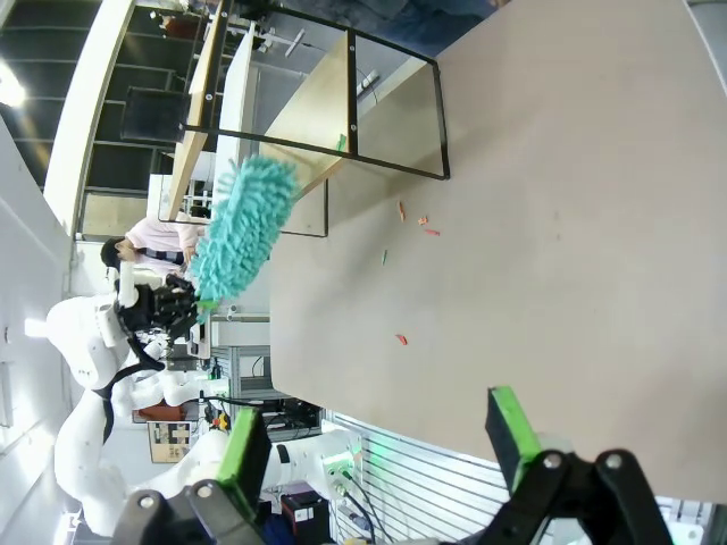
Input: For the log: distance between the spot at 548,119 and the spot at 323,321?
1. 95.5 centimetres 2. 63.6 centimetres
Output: 2.
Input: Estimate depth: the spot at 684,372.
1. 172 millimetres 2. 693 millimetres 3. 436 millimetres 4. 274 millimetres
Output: 4.
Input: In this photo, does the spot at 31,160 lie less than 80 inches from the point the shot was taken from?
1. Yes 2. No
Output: 2.
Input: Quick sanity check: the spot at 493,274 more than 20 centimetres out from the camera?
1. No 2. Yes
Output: 2.
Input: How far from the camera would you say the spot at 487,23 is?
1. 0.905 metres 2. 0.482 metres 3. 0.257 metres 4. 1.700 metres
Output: 2.
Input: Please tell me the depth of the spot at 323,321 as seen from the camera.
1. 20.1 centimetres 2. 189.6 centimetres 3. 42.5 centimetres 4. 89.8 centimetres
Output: 4.
